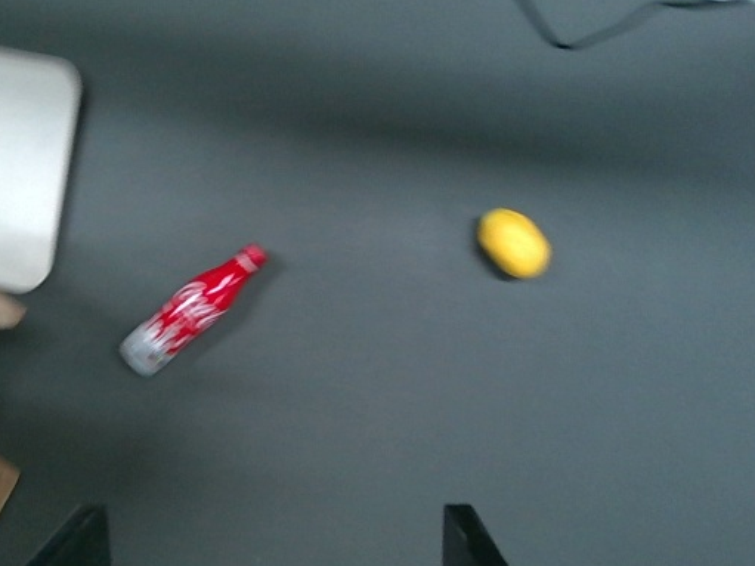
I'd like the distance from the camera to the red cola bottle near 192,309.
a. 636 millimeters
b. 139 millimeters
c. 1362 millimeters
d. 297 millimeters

a

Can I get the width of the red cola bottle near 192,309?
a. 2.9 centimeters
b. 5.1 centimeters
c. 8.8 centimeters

b

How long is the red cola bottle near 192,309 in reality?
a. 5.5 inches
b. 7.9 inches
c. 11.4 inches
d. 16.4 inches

b

